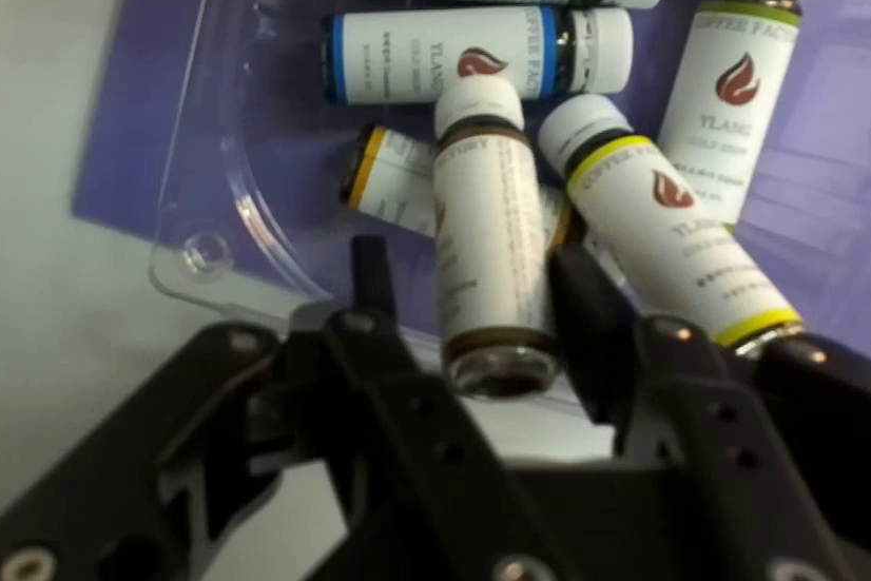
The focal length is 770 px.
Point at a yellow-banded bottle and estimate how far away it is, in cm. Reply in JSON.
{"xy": [673, 237], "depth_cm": 17.1}
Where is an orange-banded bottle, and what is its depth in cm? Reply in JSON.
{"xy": [397, 181], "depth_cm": 20.6}
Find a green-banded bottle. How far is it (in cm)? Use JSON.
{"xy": [734, 98], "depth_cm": 19.0}
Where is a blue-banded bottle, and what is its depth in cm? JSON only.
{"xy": [393, 56], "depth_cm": 19.7}
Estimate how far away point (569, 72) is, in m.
0.20
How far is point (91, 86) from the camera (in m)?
0.23
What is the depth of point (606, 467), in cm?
9.7
